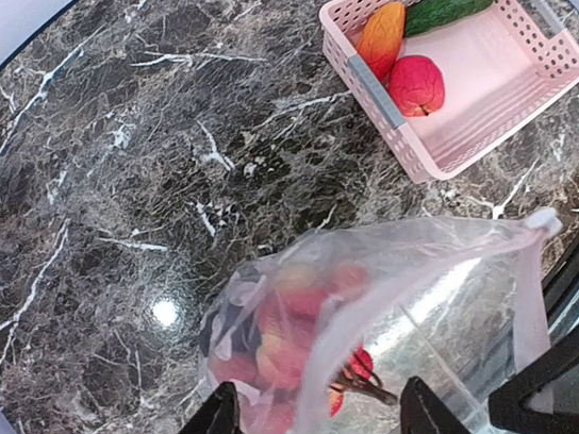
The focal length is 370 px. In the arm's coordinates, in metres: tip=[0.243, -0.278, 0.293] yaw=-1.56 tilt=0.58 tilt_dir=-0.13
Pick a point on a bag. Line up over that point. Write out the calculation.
Bag: at (446, 295)
Where the gripper would land: (296, 297)
Error right in the image: about 0.168 m
Error up in the image: about -0.006 m
Image right, in the arm's axes = (cos(yaw), sin(yaw)) = (cos(-1.56), sin(-1.56)) = (0.011, -1.000)
Image up, in the arm's axes = (-sin(yaw), cos(yaw)) = (1.000, 0.011)
Move = error right * image right + error up * image up = 0.168 * (0.011, -1.000) + (-0.006) * (1.000, 0.011) = (-0.004, -0.168) m
Target = tip + move = (0.243, -0.278) + (-0.004, -0.168) = (0.239, -0.446) m
Length of the move = sqrt((-0.004)^2 + (-0.168)^2) = 0.168 m
Lined up to begin with (within 0.02 m)? 0.168 >= 0.02, so no
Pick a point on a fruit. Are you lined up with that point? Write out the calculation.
Fruit: at (380, 43)
Where the gripper would land: (296, 297)
Error right in the image: about 0.090 m
Error up in the image: about 0.261 m
Image right, in the arm's axes = (cos(yaw), sin(yaw)) = (cos(-1.56), sin(-1.56)) = (0.011, -1.000)
Image up, in the arm's axes = (-sin(yaw), cos(yaw)) = (1.000, 0.011)
Move = error right * image right + error up * image up = 0.090 * (0.011, -1.000) + 0.261 * (1.000, 0.011) = (0.262, -0.087) m
Target = tip + move = (0.243, -0.278) + (0.262, -0.087) = (0.505, -0.365) m
Length of the move = sqrt(0.262^2 + (-0.087)^2) = 0.276 m
Lined up (within 0.02 m)? 0.276 >= 0.02, so no
